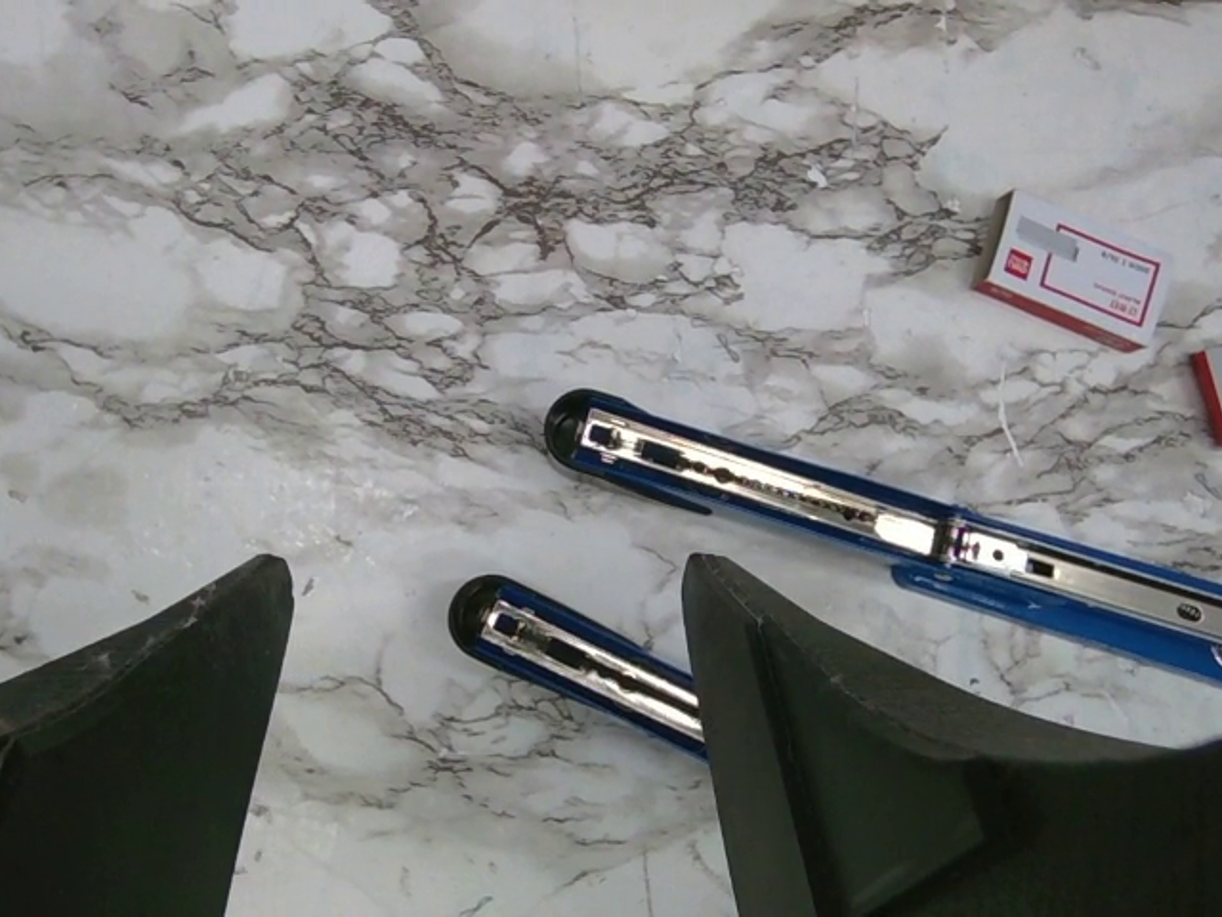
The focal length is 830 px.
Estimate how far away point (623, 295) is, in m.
0.303
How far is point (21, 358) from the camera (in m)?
0.282
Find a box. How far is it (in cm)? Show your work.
Location: (1081, 276)
Edge pixels: (994, 238), (1162, 308)
Apparent size = √((1162 - 994)² + (308 - 238)²) = 182 px
Real size ≈ 7.0 cm
Depth = focal length · real size / apparent size = 830 · 7.0 / 182 = 31.9 cm
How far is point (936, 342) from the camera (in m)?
0.312
